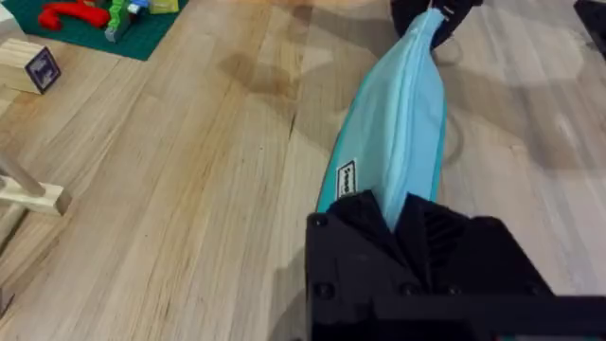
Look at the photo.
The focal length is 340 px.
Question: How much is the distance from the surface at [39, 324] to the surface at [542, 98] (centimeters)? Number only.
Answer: 48.4

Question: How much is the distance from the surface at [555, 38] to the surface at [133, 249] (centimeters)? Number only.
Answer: 54.9

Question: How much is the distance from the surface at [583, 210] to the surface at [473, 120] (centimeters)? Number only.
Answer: 12.1

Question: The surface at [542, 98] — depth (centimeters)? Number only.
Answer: 37.9

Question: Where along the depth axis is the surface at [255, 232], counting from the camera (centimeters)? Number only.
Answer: 24.8

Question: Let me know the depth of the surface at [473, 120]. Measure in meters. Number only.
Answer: 0.343

